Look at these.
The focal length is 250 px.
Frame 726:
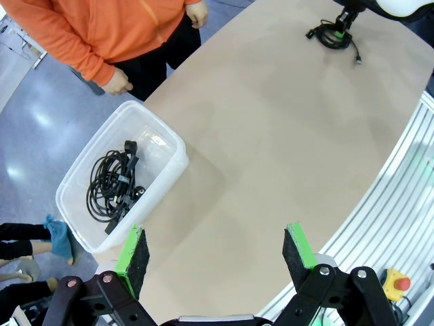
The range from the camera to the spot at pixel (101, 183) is 57.9 centimetres.
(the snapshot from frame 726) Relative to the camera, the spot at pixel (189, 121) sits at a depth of 62.6 centimetres.
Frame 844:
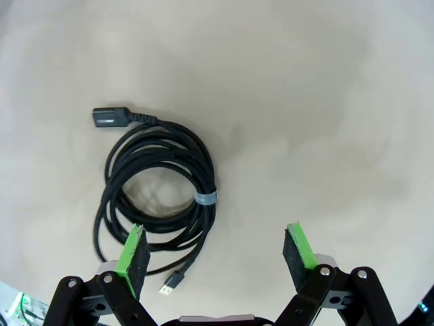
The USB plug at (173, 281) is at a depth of 24.9 centimetres.
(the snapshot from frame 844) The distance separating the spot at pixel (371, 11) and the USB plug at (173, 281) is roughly 35.6 centimetres.
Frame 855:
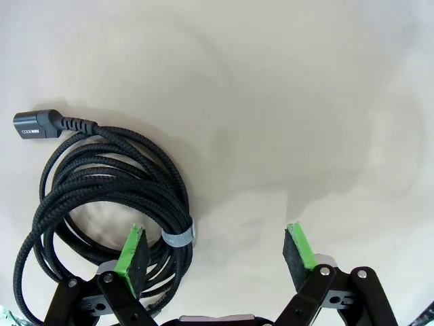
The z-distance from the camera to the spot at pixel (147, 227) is 15.6 centimetres.
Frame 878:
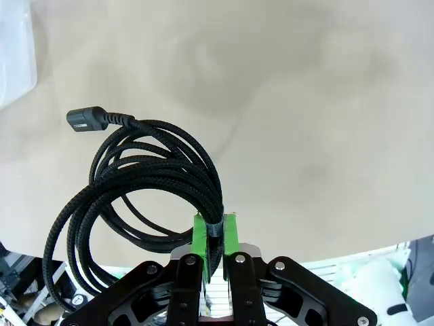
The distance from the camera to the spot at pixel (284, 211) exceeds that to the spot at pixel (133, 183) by 22.3 centimetres.
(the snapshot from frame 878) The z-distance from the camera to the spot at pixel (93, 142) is 34.1 centimetres.
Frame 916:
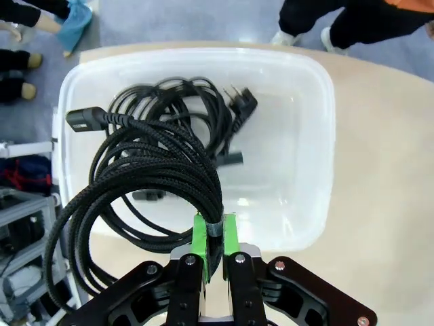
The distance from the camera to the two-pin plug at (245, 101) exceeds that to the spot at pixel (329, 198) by 6.4 centimetres.
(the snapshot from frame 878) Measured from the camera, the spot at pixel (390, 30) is 23.9 centimetres away.
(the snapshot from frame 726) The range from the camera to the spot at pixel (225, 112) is 61.0 centimetres.
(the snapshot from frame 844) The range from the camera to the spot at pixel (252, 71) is 19.4 centimetres.
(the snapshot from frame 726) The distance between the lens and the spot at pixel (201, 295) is 51.8 centimetres.
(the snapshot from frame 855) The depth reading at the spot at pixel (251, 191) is 14.9 centimetres.
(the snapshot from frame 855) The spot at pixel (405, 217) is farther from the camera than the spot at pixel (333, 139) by 3.7 centimetres.
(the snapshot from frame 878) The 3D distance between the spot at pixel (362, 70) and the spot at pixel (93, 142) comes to 39.7 centimetres.
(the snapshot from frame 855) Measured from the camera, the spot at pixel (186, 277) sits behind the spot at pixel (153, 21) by 7.7 centimetres.
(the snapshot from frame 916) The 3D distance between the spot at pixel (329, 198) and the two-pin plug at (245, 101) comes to 16.0 centimetres.
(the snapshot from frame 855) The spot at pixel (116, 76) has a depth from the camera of 11.4 centimetres.
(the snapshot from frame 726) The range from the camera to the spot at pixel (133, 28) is 58.4 centimetres.
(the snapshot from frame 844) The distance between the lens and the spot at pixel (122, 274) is 9.7 centimetres.
